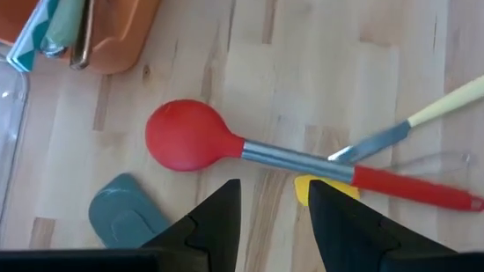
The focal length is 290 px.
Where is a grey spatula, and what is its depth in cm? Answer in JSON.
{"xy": [124, 211], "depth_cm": 28.0}
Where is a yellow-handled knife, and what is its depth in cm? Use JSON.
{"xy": [441, 108], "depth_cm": 28.1}
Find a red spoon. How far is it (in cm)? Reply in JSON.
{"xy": [256, 148], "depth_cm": 24.5}
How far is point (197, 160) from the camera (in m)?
0.251
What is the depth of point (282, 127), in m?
0.288
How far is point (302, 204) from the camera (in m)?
0.278
